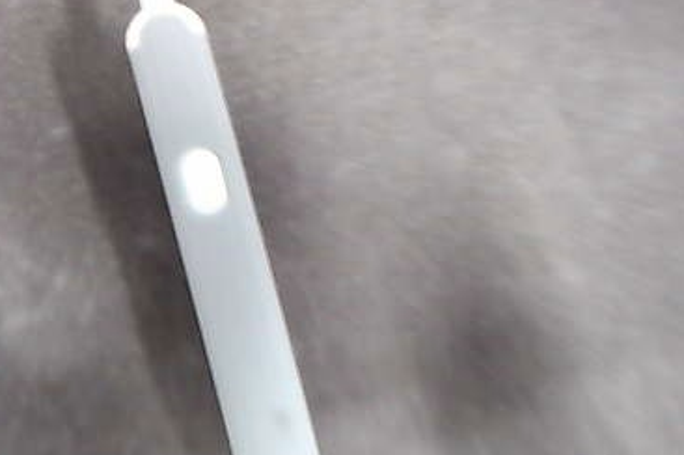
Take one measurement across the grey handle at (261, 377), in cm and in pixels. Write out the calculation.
True size: about 1.9 cm
Edges: (216, 389), (296, 369)
Apparent size = sqrt((296 - 216)^2 + (389 - 369)^2) = 82 px
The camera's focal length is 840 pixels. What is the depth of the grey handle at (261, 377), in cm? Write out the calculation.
Depth = focal length * true size / apparent size = 840 * 1.9 / 82 = 19.5 cm
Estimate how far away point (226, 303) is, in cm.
18.8
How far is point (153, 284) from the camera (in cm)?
20.2
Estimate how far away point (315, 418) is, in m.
0.198
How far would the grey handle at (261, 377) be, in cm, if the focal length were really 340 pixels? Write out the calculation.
Depth = focal length * true size / apparent size = 340 * 1.9 / 82 = 7.9 cm
